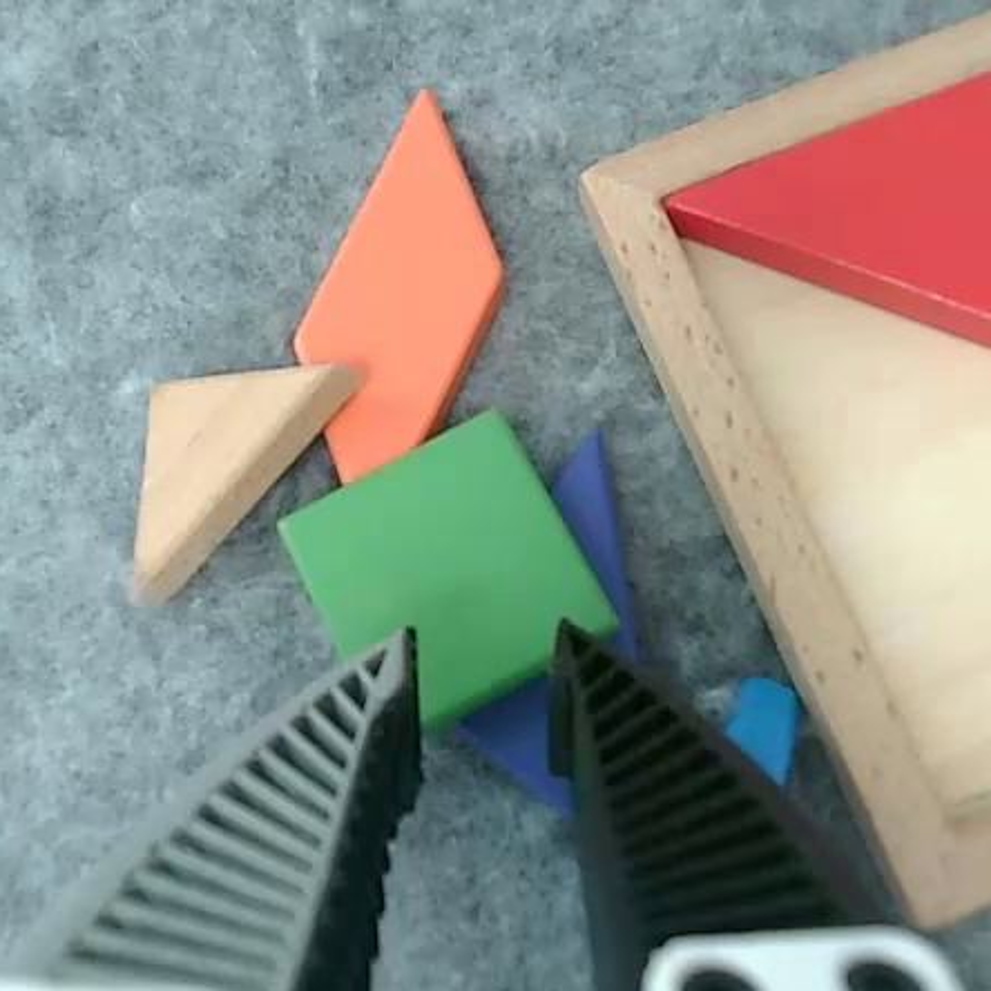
Camera distance of the plain wooden triangle seen at <215, 460>? Answer in a sentence.

The estimated depth of the plain wooden triangle seen at <215, 460> from the camera is 153 millimeters.

Would the orange parallelogram make it through a 10 millimeters-wide passage? Reply YES or NO.

NO

Give me the range from the camera to the green square. Answer in a sentence.

From the viewpoint of this photo, the green square is 137 millimeters away.

